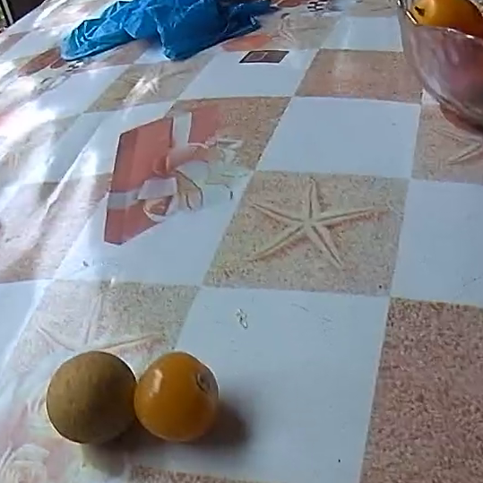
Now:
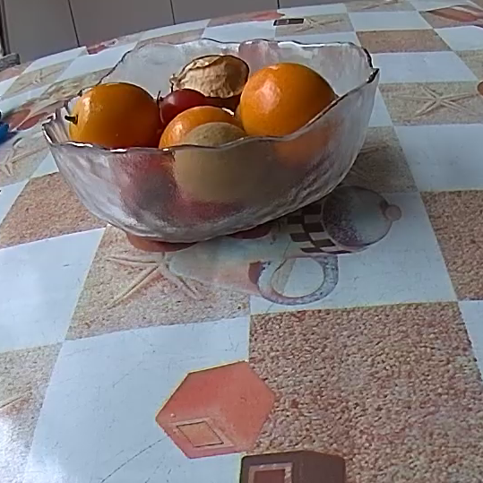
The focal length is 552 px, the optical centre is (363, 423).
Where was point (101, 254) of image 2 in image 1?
[425, 124]
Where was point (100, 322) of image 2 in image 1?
[442, 172]
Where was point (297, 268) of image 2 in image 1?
out of view
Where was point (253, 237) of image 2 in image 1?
out of view
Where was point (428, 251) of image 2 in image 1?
out of view
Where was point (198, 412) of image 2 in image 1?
out of view
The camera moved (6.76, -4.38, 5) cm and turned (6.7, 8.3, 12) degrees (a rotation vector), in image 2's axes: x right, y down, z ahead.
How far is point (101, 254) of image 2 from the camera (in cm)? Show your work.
Same point in image 1: (425, 124)
Lens distortion: too large to triangulate
Depth by eye ≈ 18.5 cm
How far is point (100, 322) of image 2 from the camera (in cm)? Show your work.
Same point in image 1: (442, 172)
Lens distortion: too large to triangulate
Depth by eye ≈ 16.2 cm
